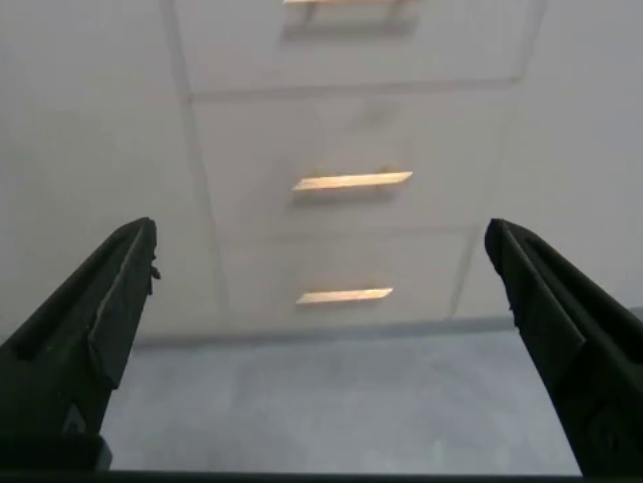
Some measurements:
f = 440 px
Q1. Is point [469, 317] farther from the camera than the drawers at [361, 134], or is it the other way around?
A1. Point [469, 317].

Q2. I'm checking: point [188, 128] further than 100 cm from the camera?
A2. No.

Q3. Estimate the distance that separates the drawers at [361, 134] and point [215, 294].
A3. Roughly 37.9 cm.

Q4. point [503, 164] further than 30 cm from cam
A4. Yes.

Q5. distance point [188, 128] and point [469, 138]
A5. Roughly 37.3 cm.

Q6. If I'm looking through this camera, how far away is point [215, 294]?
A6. Roughly 76.3 cm.

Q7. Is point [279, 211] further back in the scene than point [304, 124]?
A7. Yes.

